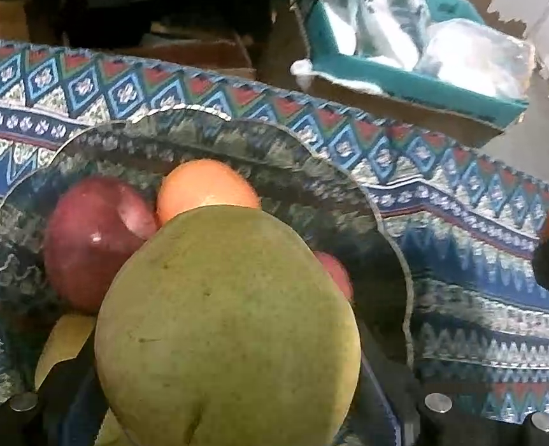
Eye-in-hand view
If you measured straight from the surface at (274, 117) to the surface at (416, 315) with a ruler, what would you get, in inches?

Estimated: 7.2 in.

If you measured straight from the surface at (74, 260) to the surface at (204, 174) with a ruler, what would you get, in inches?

Estimated: 3.4 in.

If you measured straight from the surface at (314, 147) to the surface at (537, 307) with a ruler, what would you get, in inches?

Estimated: 10.8 in.

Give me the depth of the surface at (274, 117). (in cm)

It's about 30.2 cm away.

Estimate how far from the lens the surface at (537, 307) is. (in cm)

I'd estimate 32.0 cm.

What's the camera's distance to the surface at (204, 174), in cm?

Approximately 21.7 cm.

